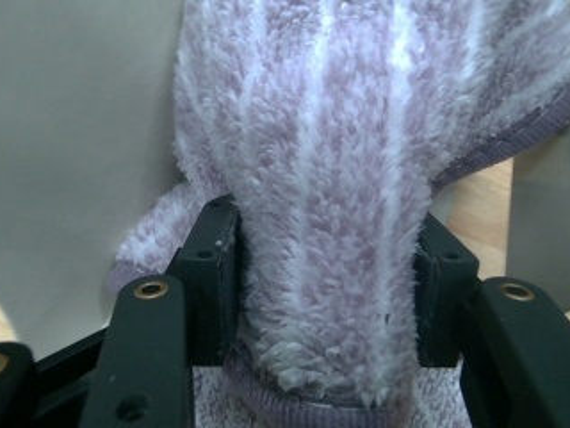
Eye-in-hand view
[request] Estimate the distance from the camera to point (499, 325).
A. 3.6 centimetres
B. 6.4 centimetres
[reply] B.
[request] Guess how far point (232, 138) is from the lens.
A. 15.7 centimetres
B. 5.0 centimetres
C. 8.9 centimetres
D. 27.8 centimetres
[reply] C.
[request] Where along the depth axis is point (535, 277), counting from the camera?
A. 19.6 centimetres
B. 12.3 centimetres
[reply] B.
[request] What is the distance between the camera and point (431, 264)?
A. 12.5 centimetres
B. 20.0 centimetres
C. 7.8 centimetres
[reply] C.
[request] Tell me how far it is between point (232, 138) and point (182, 302).
A. 8.6 centimetres
B. 40.2 centimetres
C. 4.0 centimetres
D. 18.6 centimetres
[reply] C.
[request] What depth would a depth sensor at the camera report for point (182, 302)?
A. 12.5 centimetres
B. 6.7 centimetres
C. 23.2 centimetres
[reply] B.
[request] How far does point (260, 184) sit from point (535, 277)?
A. 97.8 centimetres
B. 9.6 centimetres
C. 20.8 centimetres
D. 45.1 centimetres
[reply] B.
[request] distance between point (431, 264) and point (499, 325)?
[reply] 1.7 centimetres.
